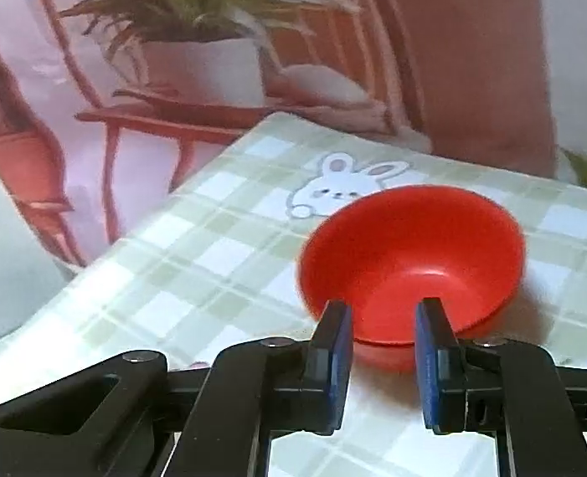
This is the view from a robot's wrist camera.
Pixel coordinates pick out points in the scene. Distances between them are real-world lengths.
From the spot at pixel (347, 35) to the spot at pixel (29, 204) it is 67.9 cm.
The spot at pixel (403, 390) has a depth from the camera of 32.5 cm.
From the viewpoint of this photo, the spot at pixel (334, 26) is 48.2 cm away.
